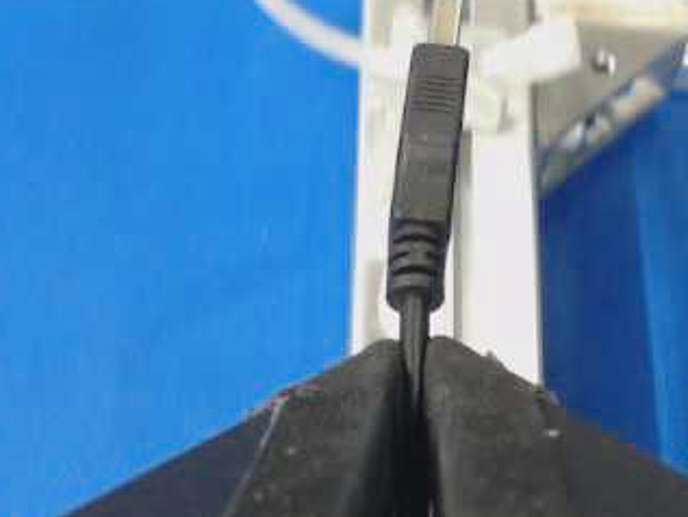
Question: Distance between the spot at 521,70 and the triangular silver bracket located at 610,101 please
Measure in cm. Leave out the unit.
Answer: 2.1

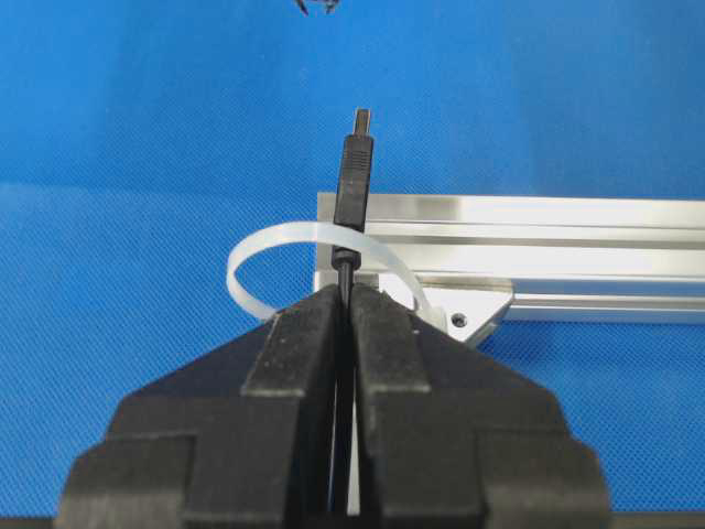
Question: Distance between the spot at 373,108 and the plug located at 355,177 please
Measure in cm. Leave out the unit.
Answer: 9.8

